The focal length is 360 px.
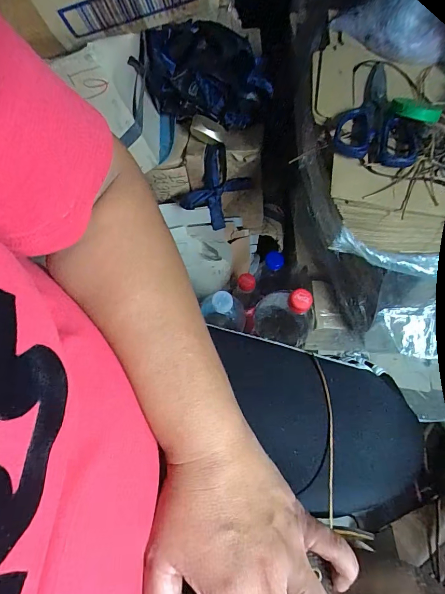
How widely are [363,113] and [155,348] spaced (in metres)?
0.34

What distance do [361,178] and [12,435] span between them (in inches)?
13.92

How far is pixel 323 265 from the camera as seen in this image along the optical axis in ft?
1.94

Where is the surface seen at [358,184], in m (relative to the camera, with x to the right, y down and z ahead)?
(0.133, -0.111, 0.354)

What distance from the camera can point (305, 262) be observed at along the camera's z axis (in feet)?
2.02

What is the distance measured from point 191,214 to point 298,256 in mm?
199

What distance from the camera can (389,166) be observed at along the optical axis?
1.189 ft

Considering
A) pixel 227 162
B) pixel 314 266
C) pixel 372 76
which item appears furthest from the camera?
pixel 314 266

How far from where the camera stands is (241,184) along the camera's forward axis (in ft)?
1.74

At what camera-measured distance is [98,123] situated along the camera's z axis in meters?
0.22

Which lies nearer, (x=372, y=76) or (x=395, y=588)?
(x=395, y=588)

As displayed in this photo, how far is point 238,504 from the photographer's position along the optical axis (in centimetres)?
21.7

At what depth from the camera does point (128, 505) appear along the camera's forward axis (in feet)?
0.72

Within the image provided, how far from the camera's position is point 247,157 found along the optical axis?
0.49m

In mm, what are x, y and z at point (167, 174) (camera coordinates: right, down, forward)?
(-79, -176, 518)

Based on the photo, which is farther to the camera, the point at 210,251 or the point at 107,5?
the point at 210,251

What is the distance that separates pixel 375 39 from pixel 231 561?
0.54 meters

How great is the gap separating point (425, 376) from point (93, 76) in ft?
2.51

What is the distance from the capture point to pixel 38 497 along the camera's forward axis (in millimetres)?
134

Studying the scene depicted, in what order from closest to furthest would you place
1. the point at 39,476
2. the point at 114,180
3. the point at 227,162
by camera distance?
1. the point at 39,476
2. the point at 114,180
3. the point at 227,162

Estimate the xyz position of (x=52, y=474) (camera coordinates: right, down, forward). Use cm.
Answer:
(-6.7, 7.0, 14.2)

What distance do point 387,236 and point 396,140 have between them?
10.3 cm

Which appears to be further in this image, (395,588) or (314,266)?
(314,266)
